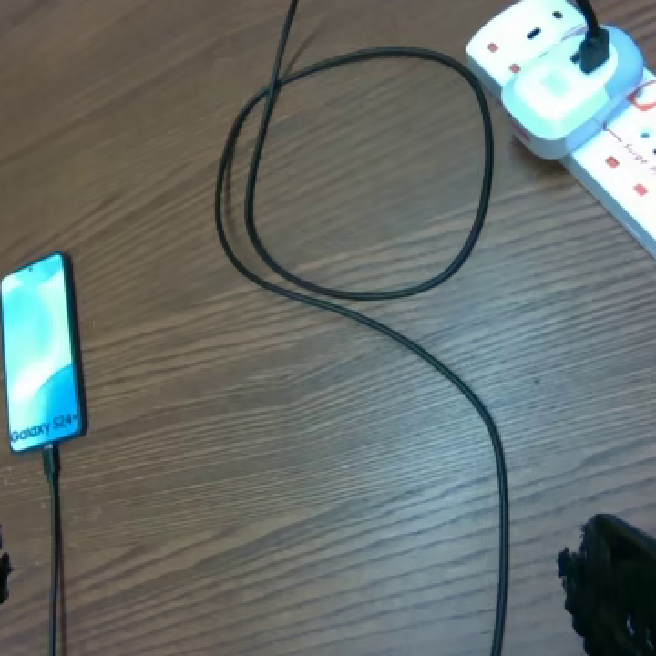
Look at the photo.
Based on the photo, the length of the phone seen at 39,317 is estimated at 0.154 m.
